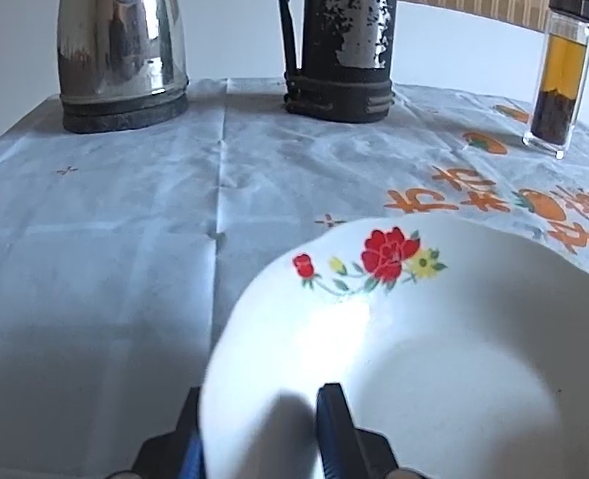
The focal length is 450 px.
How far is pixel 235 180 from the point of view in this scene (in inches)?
14.04

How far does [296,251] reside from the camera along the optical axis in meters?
0.153

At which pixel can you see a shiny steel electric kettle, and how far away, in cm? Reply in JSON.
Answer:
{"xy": [119, 29], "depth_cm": 42.0}

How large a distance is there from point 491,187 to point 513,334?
0.253 meters

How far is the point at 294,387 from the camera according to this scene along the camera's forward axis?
0.127m

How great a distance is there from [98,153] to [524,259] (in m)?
0.383

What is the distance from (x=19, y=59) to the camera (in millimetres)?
1541

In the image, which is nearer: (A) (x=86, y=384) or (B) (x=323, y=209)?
(A) (x=86, y=384)

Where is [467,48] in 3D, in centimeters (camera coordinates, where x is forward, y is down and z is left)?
(172.7, -85.2, -76.4)

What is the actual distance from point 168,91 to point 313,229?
0.976 ft

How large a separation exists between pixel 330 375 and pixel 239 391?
0.130 ft

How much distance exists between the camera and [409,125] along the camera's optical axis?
514 mm

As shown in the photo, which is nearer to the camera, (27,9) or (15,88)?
(27,9)

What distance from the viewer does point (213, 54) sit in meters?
1.667

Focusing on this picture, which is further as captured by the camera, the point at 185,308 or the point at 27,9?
the point at 27,9

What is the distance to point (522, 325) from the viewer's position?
0.165 meters

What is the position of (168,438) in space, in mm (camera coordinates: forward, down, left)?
(91, 45, 29)

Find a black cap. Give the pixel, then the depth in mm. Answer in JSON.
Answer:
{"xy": [574, 6], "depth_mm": 401}

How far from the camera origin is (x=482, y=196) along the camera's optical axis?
14.36 inches
